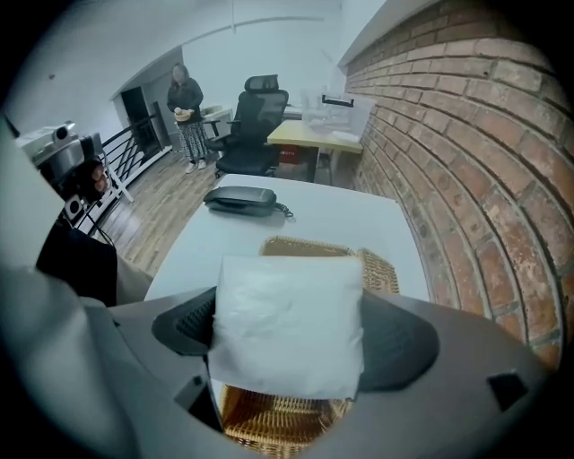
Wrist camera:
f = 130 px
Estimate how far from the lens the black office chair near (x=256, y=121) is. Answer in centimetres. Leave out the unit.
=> 112.2
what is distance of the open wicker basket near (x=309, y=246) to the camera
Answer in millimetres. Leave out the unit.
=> 185
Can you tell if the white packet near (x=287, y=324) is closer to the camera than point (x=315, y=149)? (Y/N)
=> Y
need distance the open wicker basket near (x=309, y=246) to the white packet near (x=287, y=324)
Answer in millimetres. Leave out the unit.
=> 127
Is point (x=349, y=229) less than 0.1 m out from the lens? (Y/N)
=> N
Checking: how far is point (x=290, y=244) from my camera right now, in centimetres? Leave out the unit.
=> 18.6
